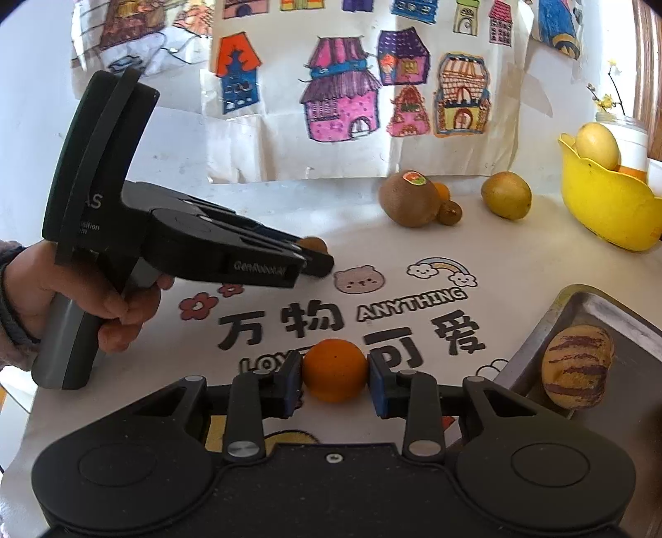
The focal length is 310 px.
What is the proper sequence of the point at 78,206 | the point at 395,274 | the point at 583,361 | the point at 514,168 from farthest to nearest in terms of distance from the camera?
the point at 514,168, the point at 395,274, the point at 583,361, the point at 78,206

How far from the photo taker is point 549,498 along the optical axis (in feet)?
0.114

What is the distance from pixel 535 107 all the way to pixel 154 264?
457 millimetres

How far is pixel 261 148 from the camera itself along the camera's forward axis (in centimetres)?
27.1

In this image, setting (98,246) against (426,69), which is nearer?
(98,246)

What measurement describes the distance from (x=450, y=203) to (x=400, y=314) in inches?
5.97

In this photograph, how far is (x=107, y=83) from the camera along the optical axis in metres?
0.073

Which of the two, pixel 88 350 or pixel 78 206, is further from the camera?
pixel 88 350

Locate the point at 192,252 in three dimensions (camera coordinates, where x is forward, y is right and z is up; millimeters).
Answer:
(117, -58, 13)

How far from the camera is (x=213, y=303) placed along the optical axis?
21.8cm

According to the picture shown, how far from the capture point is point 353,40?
226 mm

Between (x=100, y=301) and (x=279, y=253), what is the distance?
97 mm

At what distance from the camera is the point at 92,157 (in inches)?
3.18

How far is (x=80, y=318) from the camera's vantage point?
130 mm

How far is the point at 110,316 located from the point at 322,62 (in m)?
0.271

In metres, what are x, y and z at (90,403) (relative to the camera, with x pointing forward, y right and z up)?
(0.143, -0.159, -0.077)

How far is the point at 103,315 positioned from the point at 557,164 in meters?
0.547

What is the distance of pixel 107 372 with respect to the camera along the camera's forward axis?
0.164 m

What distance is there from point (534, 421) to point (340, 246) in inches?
9.02

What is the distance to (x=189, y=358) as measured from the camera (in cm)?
17.9

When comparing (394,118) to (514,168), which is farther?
(514,168)

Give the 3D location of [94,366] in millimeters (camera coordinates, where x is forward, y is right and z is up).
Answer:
(167, -173, -59)

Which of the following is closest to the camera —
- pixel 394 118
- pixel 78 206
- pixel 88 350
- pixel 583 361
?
pixel 78 206
